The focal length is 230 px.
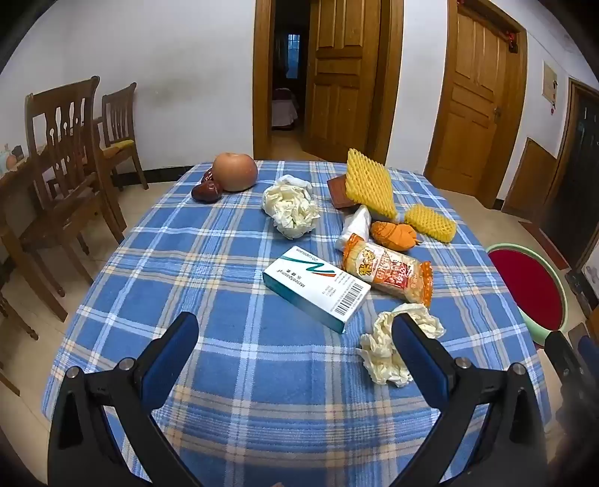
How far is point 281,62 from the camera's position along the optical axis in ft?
9.285

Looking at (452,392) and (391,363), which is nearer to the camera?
(452,392)

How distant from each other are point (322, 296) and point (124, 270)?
234 mm

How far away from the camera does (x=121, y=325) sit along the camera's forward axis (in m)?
0.168

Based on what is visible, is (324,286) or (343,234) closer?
(324,286)

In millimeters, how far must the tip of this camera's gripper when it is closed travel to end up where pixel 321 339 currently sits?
67

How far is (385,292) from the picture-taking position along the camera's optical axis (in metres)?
0.220

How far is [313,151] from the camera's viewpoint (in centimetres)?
222.1

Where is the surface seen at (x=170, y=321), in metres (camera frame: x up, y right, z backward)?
(-0.068, -0.116, -0.181)

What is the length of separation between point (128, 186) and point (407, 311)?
232.5cm

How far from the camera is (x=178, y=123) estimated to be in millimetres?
1375

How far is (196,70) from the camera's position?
3.679 ft

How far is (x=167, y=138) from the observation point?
143.9cm

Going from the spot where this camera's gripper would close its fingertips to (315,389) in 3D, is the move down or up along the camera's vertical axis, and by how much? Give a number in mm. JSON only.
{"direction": "down", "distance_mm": 69}

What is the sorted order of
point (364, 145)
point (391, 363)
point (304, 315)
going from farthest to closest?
point (364, 145) → point (304, 315) → point (391, 363)

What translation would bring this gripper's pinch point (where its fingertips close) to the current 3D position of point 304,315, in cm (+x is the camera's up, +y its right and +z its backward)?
(-2.5, 0.7, -6.7)

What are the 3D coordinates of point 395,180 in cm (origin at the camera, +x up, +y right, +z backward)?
(14.2, 20.8, -43.8)

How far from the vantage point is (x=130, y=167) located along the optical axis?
5.027 feet

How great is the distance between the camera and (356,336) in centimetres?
18.2

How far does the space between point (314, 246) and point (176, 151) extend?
1.762m

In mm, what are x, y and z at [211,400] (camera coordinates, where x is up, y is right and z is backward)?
(-111, -62, -133)

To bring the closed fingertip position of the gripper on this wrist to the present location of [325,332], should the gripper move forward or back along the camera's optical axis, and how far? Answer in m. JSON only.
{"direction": "forward", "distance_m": 0.054}

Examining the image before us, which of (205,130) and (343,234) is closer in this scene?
(343,234)

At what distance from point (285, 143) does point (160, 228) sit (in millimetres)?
2580

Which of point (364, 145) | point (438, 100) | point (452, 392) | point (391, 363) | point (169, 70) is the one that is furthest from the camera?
point (364, 145)

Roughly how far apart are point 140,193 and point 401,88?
2156 mm
